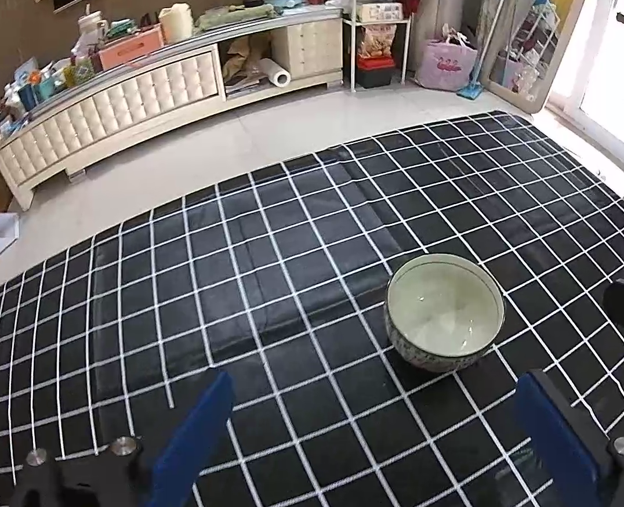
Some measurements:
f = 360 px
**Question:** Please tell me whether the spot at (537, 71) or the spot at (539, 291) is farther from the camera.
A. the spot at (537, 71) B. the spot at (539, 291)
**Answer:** A

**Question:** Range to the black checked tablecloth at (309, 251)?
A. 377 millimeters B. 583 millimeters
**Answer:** A

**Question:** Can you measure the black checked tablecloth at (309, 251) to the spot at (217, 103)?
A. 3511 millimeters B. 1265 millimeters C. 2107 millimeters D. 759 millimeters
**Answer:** B

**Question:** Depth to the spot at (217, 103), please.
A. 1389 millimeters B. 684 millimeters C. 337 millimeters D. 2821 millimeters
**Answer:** A

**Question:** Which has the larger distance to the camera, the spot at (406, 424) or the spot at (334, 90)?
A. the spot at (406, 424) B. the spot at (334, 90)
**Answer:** B

